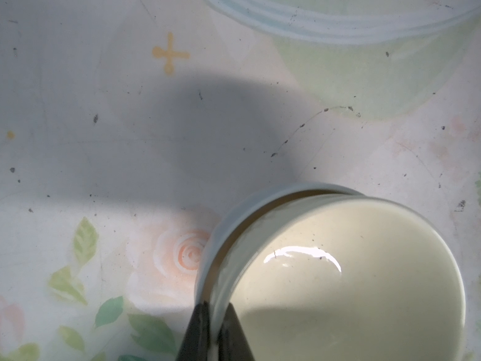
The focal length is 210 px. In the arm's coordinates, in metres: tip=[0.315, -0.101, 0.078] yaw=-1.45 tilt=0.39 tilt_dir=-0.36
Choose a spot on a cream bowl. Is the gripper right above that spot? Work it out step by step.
Cream bowl: pixel (342, 279)
Spot straight below the gripper: (198, 246)
Gap right in the image ~ 0.080 m
Gap up in the image ~ -0.005 m
Image right, in the arm's axes = (cos(yaw), sin(yaw)) = (cos(-1.45), sin(-1.45)) = (0.121, -0.993)
Image up, in the arm's axes = (-sin(yaw), cos(yaw)) = (0.993, 0.121)
Move = gap right * image right + gap up * image up = 0.080 * (0.121, -0.993) + (-0.005) * (0.993, 0.121) = (0.005, -0.080) m
Goal = tip + move = (0.315, -0.101) + (0.005, -0.080) = (0.320, -0.181) m
Distance to move = sqrt(0.005**2 + (-0.080)**2) = 0.080 m
Lined up (within 0.02 m)? 0.080 >= 0.02, so no
